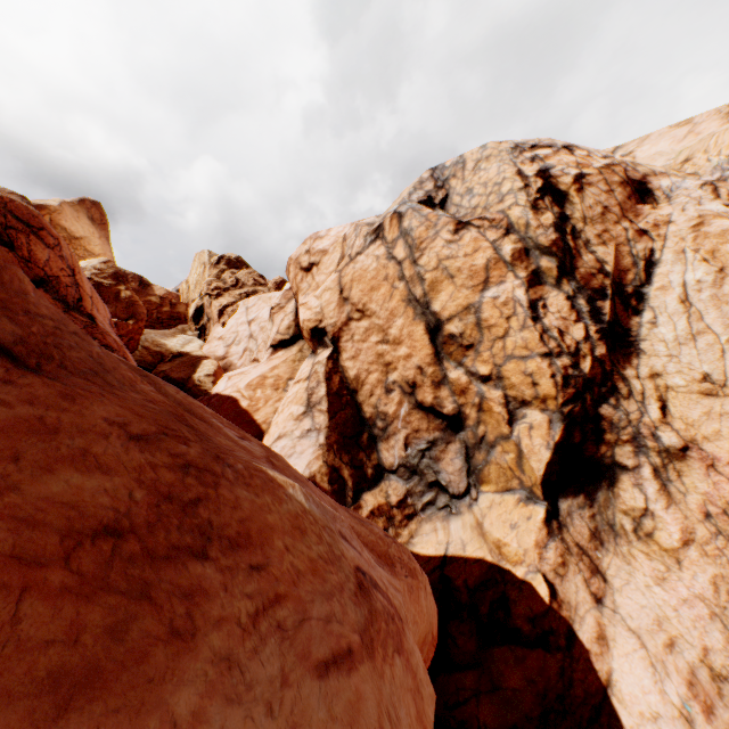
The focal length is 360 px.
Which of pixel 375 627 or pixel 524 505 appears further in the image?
pixel 524 505

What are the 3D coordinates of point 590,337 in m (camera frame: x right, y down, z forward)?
(9.24, -1.09, 14.89)

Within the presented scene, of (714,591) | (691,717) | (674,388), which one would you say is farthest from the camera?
(674,388)

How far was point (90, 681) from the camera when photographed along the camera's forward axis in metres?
1.09

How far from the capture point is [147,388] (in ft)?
9.57

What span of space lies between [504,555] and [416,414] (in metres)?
6.81

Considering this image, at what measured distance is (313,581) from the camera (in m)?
2.11

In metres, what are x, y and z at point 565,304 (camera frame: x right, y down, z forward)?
(8.50, -2.53, 15.41)

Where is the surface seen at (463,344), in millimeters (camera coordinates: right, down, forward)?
(4405, -891, 16297)

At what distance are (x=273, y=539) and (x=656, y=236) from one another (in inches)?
842

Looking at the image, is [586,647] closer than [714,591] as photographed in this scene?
Yes

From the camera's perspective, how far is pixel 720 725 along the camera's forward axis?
364 inches

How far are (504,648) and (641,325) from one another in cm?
1372

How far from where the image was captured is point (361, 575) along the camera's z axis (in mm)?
2889

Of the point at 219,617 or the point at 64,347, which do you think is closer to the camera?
the point at 219,617

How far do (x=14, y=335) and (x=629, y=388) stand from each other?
17616mm

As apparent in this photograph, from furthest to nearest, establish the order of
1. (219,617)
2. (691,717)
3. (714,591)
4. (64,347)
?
1. (714,591)
2. (691,717)
3. (64,347)
4. (219,617)

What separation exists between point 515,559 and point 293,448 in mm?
10022

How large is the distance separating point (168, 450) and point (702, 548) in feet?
54.6

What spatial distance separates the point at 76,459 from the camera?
1664mm

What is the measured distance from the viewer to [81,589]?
1246 mm

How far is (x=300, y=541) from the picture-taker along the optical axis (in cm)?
233

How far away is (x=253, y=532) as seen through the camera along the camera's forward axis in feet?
6.81
